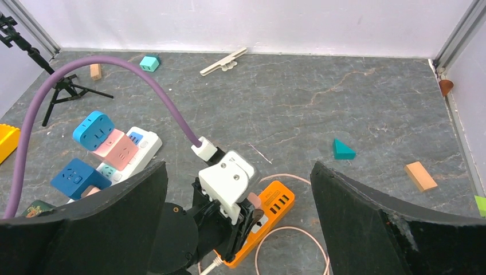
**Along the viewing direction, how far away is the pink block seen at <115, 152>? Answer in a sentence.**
In camera coordinates, the pink block seen at <115, 152> has a depth of 46.5 centimeters.

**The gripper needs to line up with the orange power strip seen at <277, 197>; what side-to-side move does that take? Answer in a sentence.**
The left-right offset of the orange power strip seen at <277, 197> with respect to the end effector is 6.3 centimeters right.

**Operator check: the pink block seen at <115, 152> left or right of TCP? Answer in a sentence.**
The lateral correction needed for the pink block seen at <115, 152> is to the left.

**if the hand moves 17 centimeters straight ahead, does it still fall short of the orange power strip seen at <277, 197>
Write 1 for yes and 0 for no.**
0

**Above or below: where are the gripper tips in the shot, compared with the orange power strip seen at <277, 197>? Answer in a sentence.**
The gripper tips appear above the orange power strip seen at <277, 197> in the shot.

